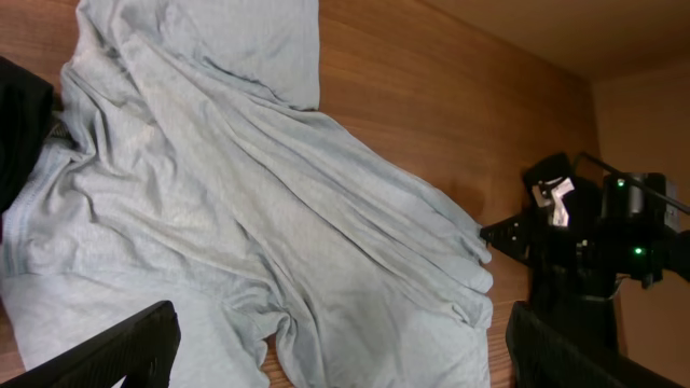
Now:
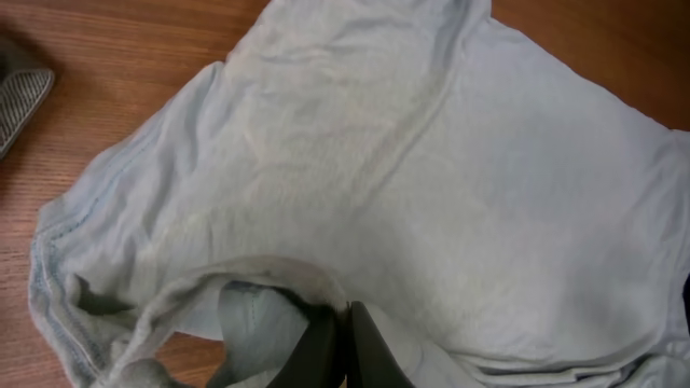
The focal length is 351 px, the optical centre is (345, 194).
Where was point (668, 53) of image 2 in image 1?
[530, 101]
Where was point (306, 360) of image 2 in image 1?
on the gripper
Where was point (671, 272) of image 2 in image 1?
hidden
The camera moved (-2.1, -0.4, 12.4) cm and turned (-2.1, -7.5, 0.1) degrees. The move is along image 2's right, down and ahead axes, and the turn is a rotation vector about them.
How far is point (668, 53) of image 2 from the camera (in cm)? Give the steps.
In image 1: (530, 101)
Lens distortion: small
With the camera's turn undone = (530, 101) rotated by (2.1, 7.5, -0.1) degrees = (596, 78)
Shift in x = 596 - 668 = -72 px
Pixels from centre = 596 - 345 = 251 px
Depth = (focal length * move right - pixels from centre * move ahead) / shift = (351 * (-2.1) - 251 * 12.4) / (-72) = (-737.1 - 3112.4) / (-72) = -3849.5 / (-72) = 53.5 cm
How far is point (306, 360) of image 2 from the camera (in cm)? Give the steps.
In image 1: it moves with the camera, so can't triangulate
Depth by eye: about 6.3 cm
